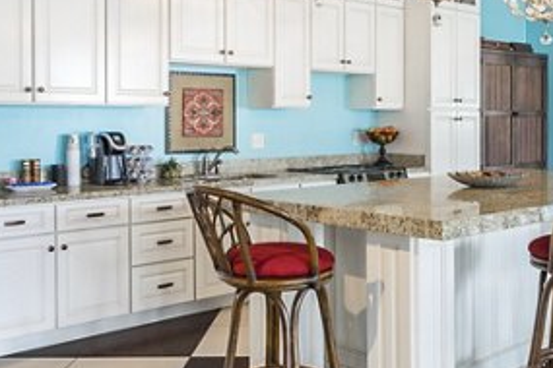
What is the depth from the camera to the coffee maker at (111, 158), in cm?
465.6
